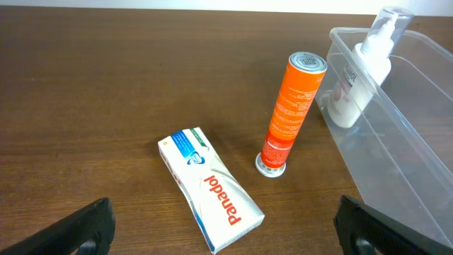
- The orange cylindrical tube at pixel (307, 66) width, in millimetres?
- 26 millimetres.
